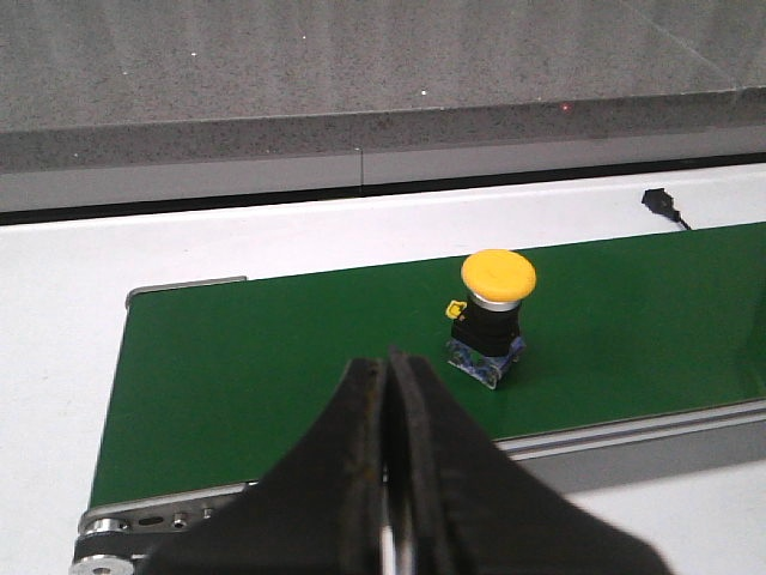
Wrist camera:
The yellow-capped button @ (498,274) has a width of 3.7 centimetres.
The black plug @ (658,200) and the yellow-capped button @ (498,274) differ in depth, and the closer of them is the yellow-capped button.
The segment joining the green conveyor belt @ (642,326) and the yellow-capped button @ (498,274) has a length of 13.6 centimetres.
